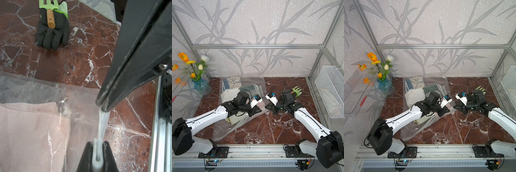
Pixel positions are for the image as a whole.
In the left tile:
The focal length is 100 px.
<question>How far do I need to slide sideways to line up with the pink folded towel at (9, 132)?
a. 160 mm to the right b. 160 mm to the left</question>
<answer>b. 160 mm to the left</answer>
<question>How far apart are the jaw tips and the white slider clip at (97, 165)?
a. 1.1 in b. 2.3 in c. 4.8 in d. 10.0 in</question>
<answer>a. 1.1 in</answer>
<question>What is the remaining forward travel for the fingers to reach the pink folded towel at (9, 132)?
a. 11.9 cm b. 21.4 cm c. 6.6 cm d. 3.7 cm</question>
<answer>c. 6.6 cm</answer>
